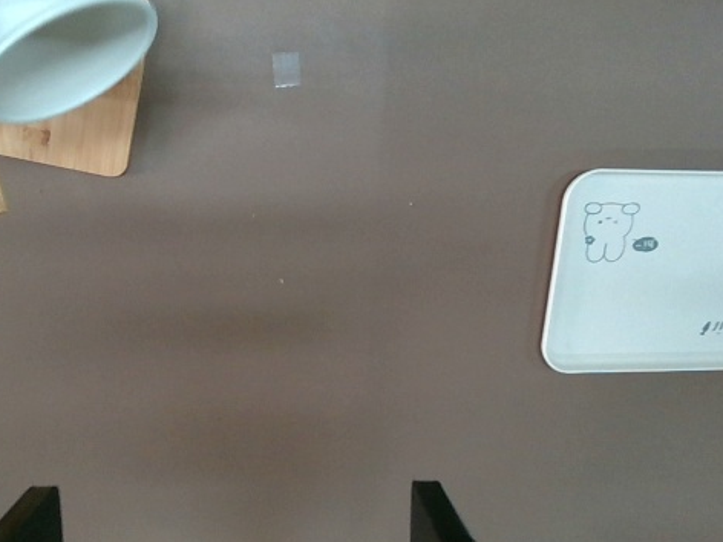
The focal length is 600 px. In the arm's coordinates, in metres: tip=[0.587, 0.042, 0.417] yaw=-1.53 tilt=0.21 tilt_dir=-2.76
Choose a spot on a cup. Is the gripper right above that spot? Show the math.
Cup: at (49, 14)
Going straight down, the gripper lands at: (234, 215)
Offset right in the picture ≈ -0.070 m
Offset up in the picture ≈ 0.141 m
Picture right, in the arm's axes = (cos(yaw), sin(yaw)) = (cos(-1.53), sin(-1.53)) = (0.041, -0.999)
Picture up, in the arm's axes = (-sin(yaw), cos(yaw)) = (0.999, 0.041)
Move = offset right × picture right + offset up × picture up = -0.070 × (0.041, -0.999) + 0.141 × (0.999, 0.041) = (0.138, 0.076) m
Goal = tip + move = (0.587, 0.042) + (0.138, 0.076) = (0.725, 0.118) m
Distance to move = √(0.138² + 0.076²) = 0.158 m
Lined up (within 0.02 m)? 0.158 ≥ 0.02, so no
